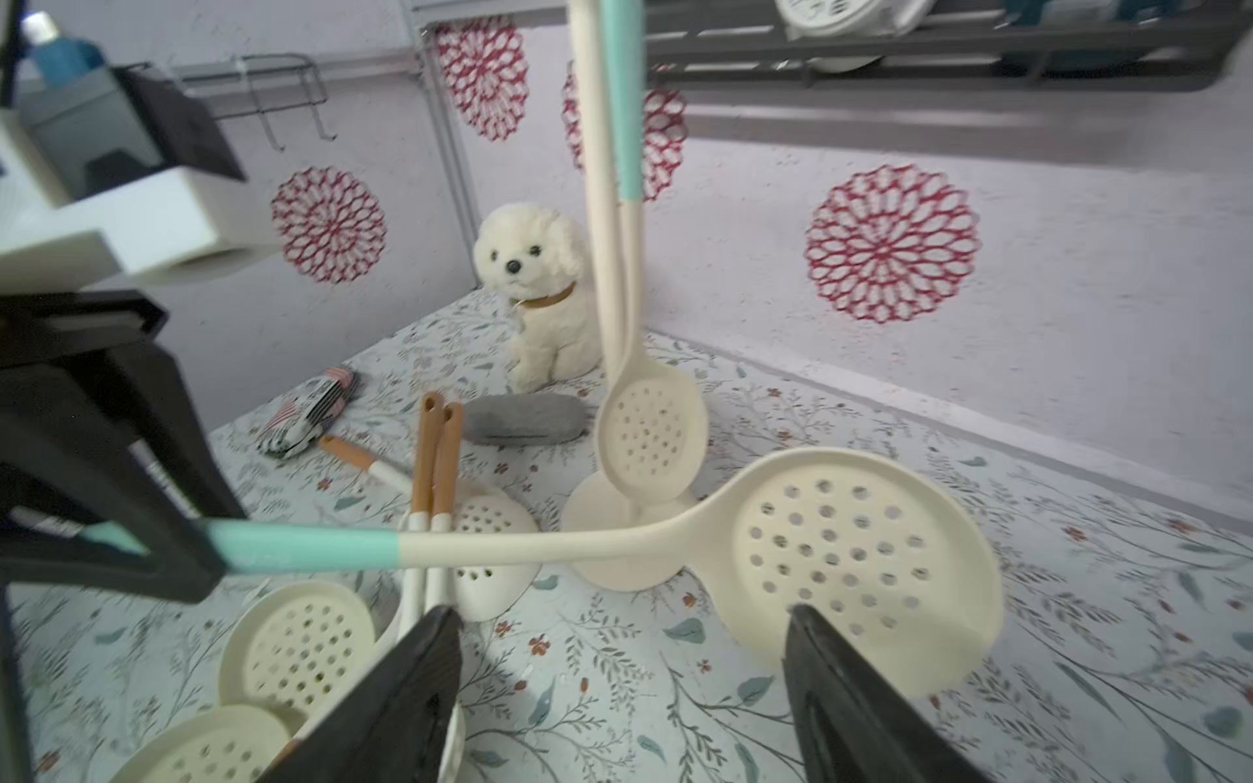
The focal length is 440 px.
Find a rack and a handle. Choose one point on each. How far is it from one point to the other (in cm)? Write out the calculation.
Rack: pixel (715, 42), depth: about 40.8 cm
Handle: pixel (433, 400), depth: about 46.4 cm
Gap across the image: about 42.6 cm
Depth gap = 46.4 - 40.8 = 5.6 cm
Total distance = sqrt(gap across the image^2 + depth gap^2) = sqrt(42.6^2 + 5.6^2) = 43.0 cm
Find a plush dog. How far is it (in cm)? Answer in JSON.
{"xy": [528, 248], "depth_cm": 52.6}
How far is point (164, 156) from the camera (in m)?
0.121
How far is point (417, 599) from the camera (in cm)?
36.3
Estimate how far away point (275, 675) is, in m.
0.336
